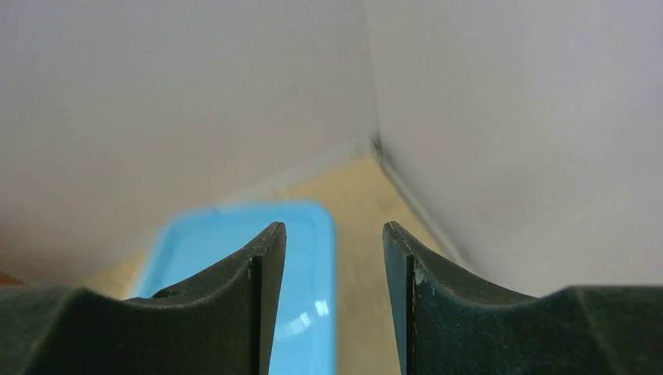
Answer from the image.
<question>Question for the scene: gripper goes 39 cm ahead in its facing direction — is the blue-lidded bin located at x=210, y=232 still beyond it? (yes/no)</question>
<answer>No</answer>
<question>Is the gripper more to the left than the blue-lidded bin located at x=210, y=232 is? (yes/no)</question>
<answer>No</answer>
